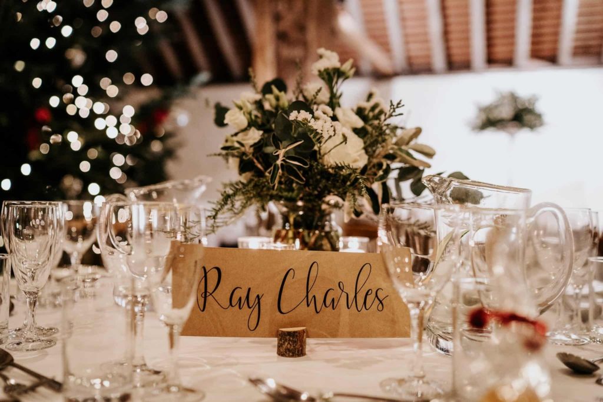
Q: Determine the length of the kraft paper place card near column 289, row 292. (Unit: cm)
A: 26.6
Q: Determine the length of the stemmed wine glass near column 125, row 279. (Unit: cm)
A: 20.8
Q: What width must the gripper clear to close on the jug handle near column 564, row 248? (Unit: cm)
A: 4.8
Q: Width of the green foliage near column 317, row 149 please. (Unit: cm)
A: 27.4
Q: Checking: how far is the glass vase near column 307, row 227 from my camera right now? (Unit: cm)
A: 101.4
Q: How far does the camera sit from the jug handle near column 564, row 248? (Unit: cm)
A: 80.8
